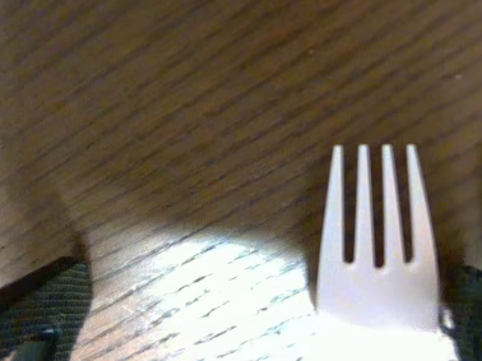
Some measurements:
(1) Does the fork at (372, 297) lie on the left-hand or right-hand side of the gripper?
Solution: right
